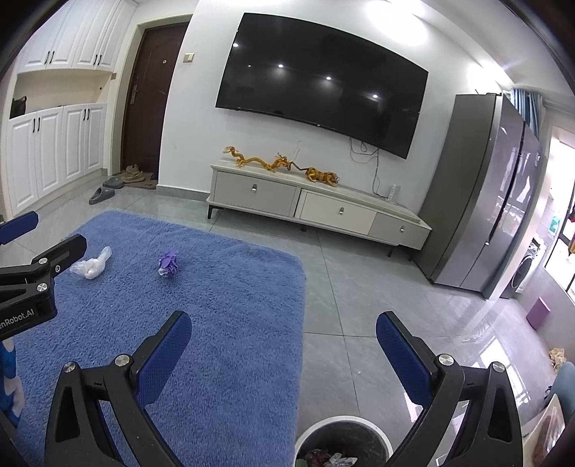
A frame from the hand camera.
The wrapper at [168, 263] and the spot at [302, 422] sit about 65 cm from each other.
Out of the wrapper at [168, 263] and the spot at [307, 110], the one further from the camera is the spot at [307, 110].
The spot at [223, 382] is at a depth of 23 cm.
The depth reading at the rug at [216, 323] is 31 cm.
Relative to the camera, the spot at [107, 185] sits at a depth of 163 cm.
